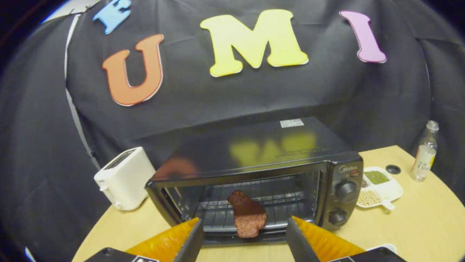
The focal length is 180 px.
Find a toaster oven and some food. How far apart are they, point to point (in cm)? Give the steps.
Toaster oven: at (271, 172), depth ≈ 21.1 cm
Food: at (247, 214), depth ≈ 29.1 cm
Difference in the image plane ≈ 10.2 cm
Depth difference = 29.1 − 21.1 = 8.0 cm
Straight-line distance = √(difference in the image plane² + depth difference²) = √(10.2² + 8.0²) = 13.0 cm
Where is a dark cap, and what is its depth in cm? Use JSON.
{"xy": [393, 168], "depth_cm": 38.6}
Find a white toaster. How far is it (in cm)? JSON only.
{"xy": [124, 178], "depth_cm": 41.8}
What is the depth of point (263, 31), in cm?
46.9
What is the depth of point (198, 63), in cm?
51.6
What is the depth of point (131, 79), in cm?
51.4
